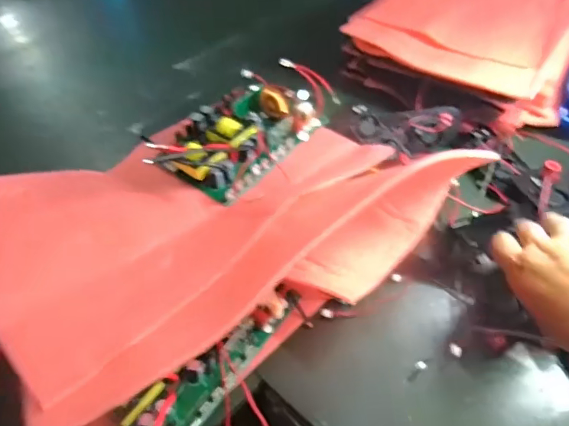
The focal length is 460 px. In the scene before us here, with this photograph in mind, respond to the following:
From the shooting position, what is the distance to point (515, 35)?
679mm

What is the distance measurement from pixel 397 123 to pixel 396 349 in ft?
1.055

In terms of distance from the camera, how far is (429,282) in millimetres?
524

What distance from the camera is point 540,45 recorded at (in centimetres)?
64.6

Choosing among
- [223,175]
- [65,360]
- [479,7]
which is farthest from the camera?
[479,7]

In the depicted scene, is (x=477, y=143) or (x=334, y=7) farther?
(x=334, y=7)

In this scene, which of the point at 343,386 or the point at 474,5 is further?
the point at 474,5

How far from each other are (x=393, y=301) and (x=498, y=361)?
0.386ft

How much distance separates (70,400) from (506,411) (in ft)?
1.268

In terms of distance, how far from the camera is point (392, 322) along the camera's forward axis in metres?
0.489

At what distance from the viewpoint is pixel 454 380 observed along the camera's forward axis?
1.483 ft

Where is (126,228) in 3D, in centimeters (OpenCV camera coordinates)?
(-17.4, 1.7, 50.0)

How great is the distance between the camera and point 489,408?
1.441ft

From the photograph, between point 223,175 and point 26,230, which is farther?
point 223,175

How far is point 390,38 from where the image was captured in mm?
687

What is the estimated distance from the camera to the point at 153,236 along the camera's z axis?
49.7 cm

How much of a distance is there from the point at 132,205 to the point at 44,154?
143.1 cm

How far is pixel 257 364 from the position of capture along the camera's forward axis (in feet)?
1.491

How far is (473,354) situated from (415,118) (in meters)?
0.338

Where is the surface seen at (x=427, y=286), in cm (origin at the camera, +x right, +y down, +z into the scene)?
(16.2, 8.3, 51.9)

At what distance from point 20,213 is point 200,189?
0.196 m

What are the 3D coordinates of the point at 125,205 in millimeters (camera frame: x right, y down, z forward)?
(-185, -9, 527)

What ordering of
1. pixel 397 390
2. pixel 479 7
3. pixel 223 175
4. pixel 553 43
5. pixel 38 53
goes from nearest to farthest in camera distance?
pixel 397 390 < pixel 223 175 < pixel 553 43 < pixel 479 7 < pixel 38 53
